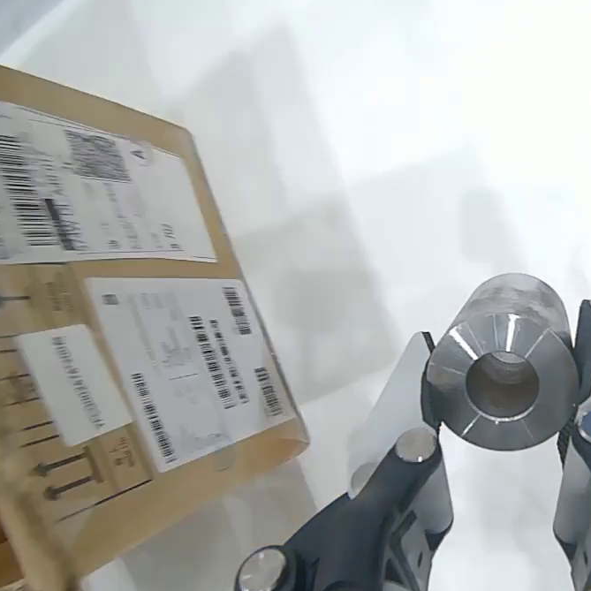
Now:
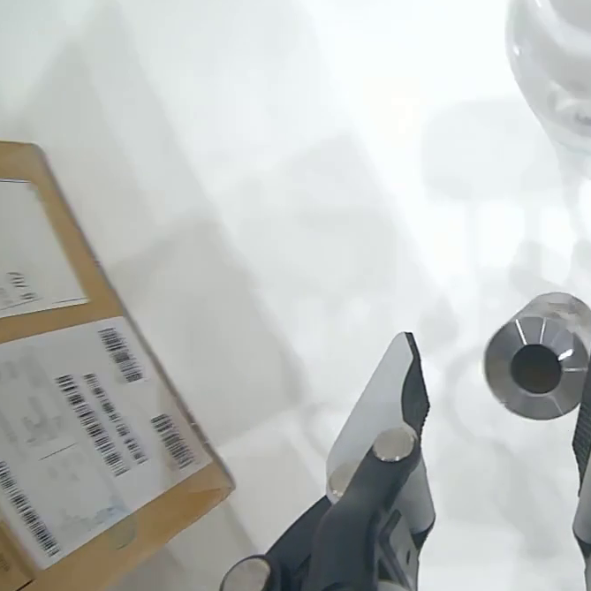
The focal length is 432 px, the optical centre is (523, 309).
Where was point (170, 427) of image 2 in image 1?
[268, 379]
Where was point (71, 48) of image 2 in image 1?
[242, 58]
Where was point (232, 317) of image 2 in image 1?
[343, 286]
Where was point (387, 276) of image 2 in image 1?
[483, 258]
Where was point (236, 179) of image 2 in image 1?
[369, 174]
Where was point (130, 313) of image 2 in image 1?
[246, 279]
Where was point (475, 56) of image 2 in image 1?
[575, 98]
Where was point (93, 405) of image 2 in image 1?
[213, 345]
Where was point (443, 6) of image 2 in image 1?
[555, 61]
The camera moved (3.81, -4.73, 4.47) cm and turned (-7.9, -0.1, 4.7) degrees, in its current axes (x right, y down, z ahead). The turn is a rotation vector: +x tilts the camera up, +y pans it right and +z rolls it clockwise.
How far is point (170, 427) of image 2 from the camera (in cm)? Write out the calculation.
In image 1: (268, 379)
Lens distortion: too large to triangulate
Depth ~ 24.6 cm
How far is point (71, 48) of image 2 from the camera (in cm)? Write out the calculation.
In image 1: (242, 58)
Lens distortion: too large to triangulate
Depth ~ 20.3 cm
